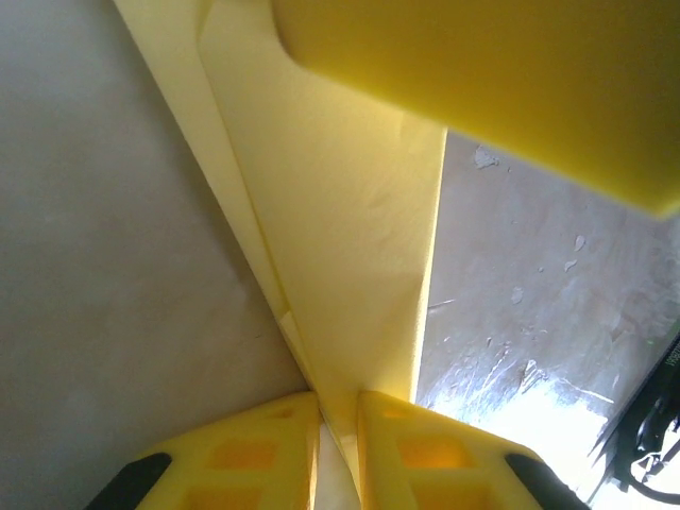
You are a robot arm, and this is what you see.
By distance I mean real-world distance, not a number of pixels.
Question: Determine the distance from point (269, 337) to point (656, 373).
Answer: 34.1 cm

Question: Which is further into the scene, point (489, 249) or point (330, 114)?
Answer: Point (489, 249)

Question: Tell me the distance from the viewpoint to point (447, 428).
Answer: 7.2 cm

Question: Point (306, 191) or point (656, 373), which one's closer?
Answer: Point (306, 191)

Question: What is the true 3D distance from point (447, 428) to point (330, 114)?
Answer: 5.9 cm

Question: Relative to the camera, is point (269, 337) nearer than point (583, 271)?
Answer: Yes

